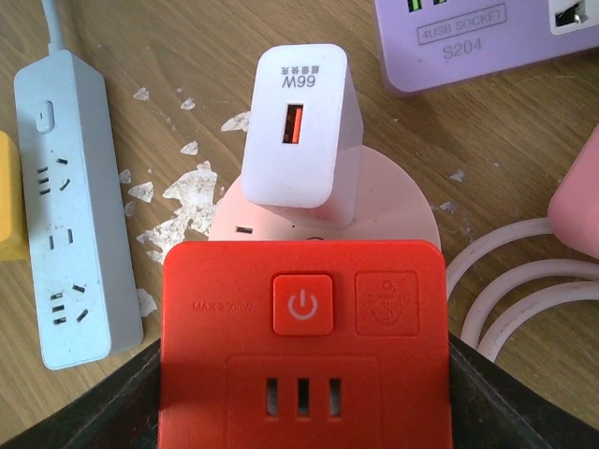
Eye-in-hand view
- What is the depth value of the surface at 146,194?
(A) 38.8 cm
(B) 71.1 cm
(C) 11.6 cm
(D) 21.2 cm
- D
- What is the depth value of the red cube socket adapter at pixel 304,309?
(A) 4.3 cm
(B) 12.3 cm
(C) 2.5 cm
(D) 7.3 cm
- D
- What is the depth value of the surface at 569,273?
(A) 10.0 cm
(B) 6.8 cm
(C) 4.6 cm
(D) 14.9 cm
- D
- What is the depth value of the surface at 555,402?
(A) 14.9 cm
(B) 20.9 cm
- A
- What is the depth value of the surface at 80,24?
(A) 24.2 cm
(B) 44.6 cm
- A
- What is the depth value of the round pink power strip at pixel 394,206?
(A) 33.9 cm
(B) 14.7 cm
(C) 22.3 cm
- B
